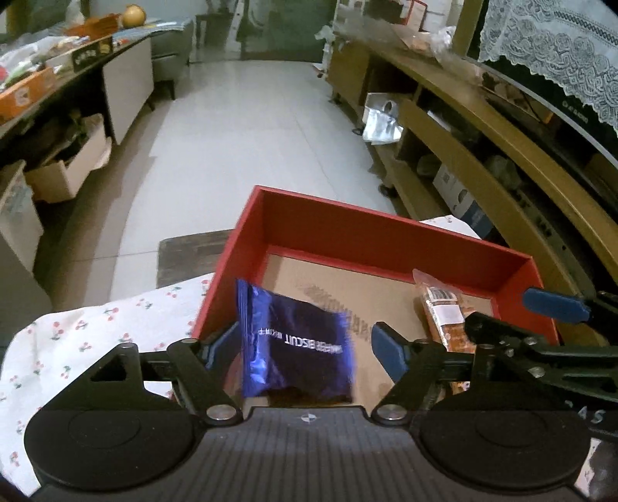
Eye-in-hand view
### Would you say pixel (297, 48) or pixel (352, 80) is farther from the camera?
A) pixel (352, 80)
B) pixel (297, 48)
B

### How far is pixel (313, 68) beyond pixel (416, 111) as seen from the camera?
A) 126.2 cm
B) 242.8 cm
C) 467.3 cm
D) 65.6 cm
A

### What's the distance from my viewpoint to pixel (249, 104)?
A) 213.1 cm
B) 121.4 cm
B

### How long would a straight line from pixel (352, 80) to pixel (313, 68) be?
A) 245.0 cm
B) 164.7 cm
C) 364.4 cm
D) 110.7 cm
D

